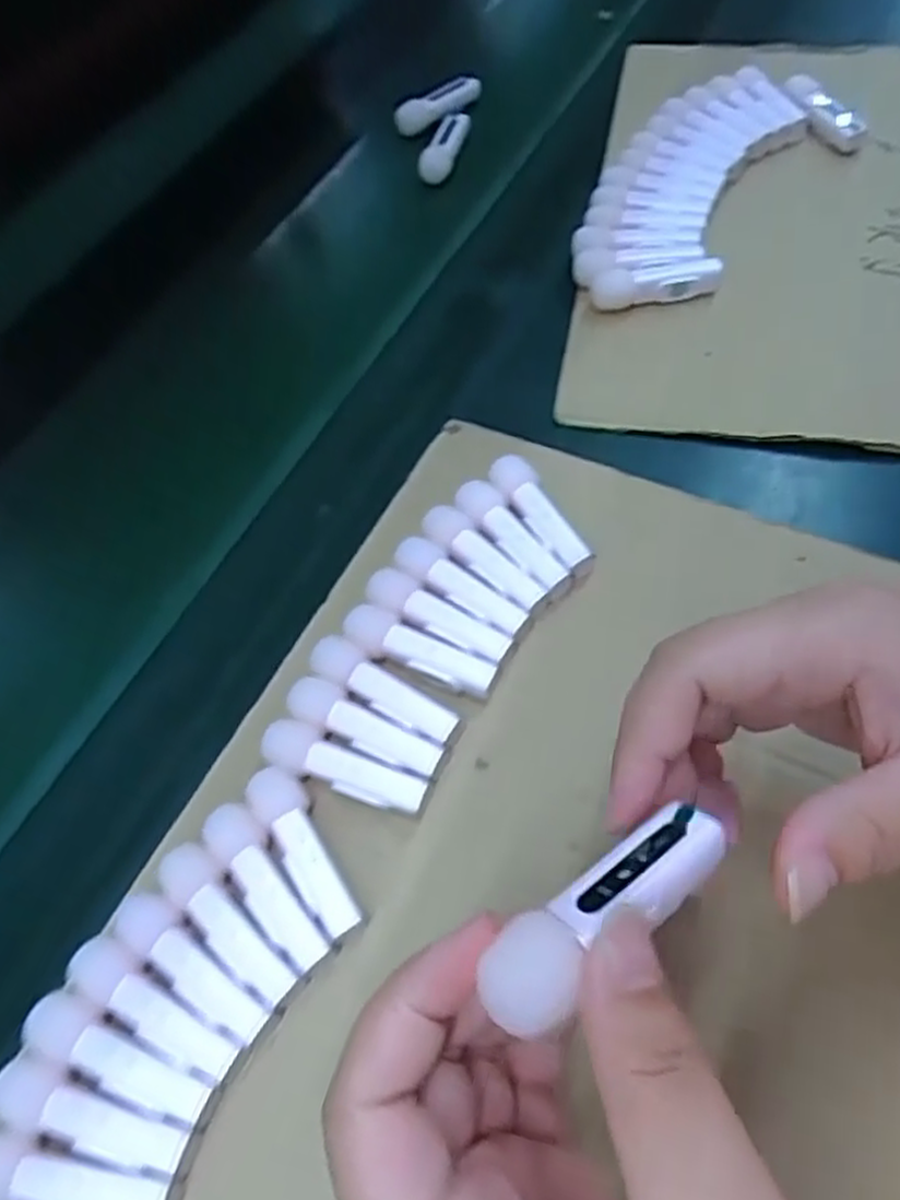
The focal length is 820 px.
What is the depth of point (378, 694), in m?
0.308
